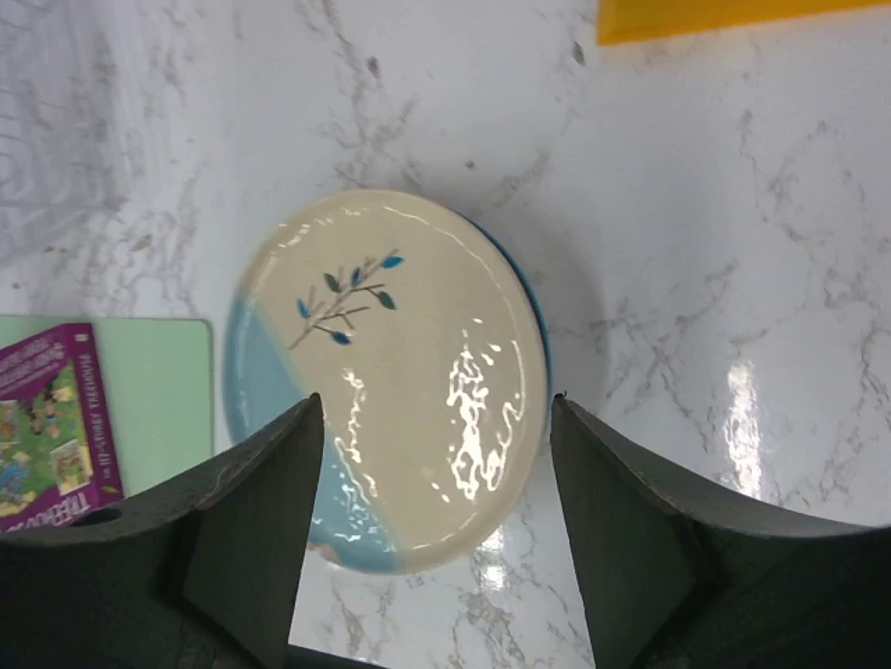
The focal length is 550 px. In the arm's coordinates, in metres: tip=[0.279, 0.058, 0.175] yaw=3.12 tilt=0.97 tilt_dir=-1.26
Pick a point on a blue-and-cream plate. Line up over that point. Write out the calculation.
Blue-and-cream plate: at (379, 305)
Where the gripper would land: (542, 386)
Offset right in the picture ≈ -0.090 m
Offset up in the picture ≈ 0.041 m
Picture right, in the arm's axes = (cos(yaw), sin(yaw)) = (cos(3.12), sin(3.12)) = (-1.000, 0.022)
Picture up, in the arm's axes = (-sin(yaw), cos(yaw)) = (-0.022, -1.000)
Move = offset right · picture right + offset up · picture up = -0.090 · (-1.000, 0.022) + 0.041 · (-0.022, -1.000) = (0.089, -0.043) m
Goal = tip + move = (0.279, 0.058) + (0.089, -0.043) = (0.368, 0.015) m
Distance to move = √(0.089² + (-0.043)²) = 0.099 m
Lined up to begin with (within 0.02 m)? 0.099 ≥ 0.02, so no
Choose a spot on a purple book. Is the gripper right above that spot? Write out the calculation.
Purple book: at (60, 474)
Where the gripper would land: (542, 386)
Offset right in the picture ≈ -0.414 m
Offset up in the picture ≈ -0.083 m
Picture right, in the arm's axes = (cos(yaw), sin(yaw)) = (cos(3.12), sin(3.12)) = (-1.000, 0.022)
Picture up, in the arm's axes = (-sin(yaw), cos(yaw)) = (-0.022, -1.000)
Move = offset right · picture right + offset up · picture up = -0.414 · (-1.000, 0.022) + (-0.083) · (-0.022, -1.000) = (0.416, 0.074) m
Goal = tip + move = (0.279, 0.058) + (0.416, 0.074) = (0.695, 0.132) m
Distance to move = √(0.416² + 0.074²) = 0.423 m
Lined up (within 0.02 m)? 0.423 ≥ 0.02, so no
